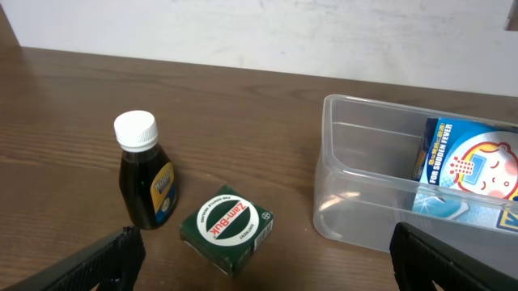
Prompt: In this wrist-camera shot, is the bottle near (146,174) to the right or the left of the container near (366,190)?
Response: Left.

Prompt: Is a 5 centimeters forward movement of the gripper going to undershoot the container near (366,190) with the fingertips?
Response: Yes.

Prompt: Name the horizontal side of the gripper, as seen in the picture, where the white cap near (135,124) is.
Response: Left.

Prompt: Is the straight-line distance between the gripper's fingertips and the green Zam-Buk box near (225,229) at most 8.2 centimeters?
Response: No.

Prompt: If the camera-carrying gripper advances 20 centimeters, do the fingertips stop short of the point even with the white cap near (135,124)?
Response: No.

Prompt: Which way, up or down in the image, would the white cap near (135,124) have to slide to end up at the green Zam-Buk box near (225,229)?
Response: Down.

